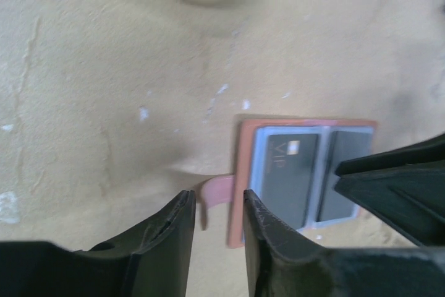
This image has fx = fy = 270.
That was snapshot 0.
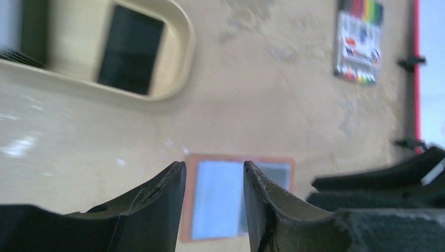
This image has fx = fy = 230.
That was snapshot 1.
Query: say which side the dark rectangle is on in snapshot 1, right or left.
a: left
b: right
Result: a: left
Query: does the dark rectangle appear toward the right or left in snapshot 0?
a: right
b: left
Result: a: right
